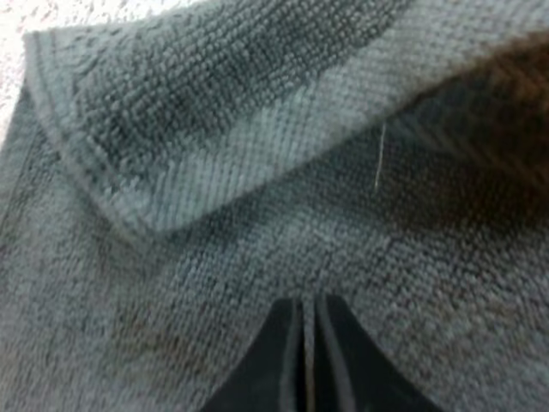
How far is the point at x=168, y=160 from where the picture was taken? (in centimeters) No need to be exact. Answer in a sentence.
The point at x=168, y=160 has a depth from the camera of 13 cm.
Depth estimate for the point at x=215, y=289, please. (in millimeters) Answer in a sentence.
The point at x=215, y=289 has a depth from the camera of 142 mm.
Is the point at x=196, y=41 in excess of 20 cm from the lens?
No
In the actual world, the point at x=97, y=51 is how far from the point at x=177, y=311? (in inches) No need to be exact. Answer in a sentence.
Measured in 3D, the distance from the point at x=97, y=51 to the point at x=177, y=311 is 3 in.
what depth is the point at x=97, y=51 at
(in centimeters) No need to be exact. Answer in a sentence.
From the lens, the point at x=97, y=51 is about 12 cm away.
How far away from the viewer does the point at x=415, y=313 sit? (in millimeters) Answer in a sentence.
The point at x=415, y=313 appears at a camera distance of 126 mm.
